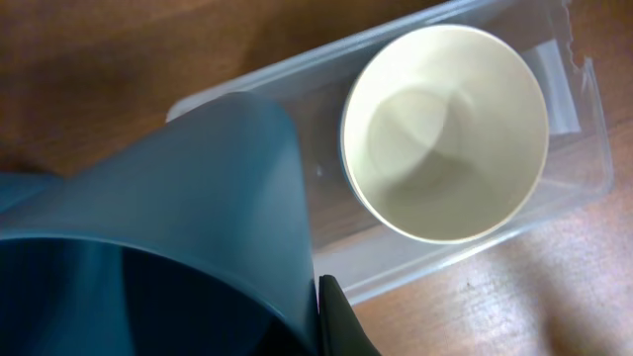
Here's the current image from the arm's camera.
From the lens, the surface at (587,218) is about 373 mm away.
Depth-wise, of the surface at (500,247) and the surface at (140,101), the nearer is the surface at (140,101).
The photo places the surface at (355,222) at a depth of 344 mm.
From the viewpoint, the surface at (587,191) is farther than the surface at (416,71) by approximately 81 mm.
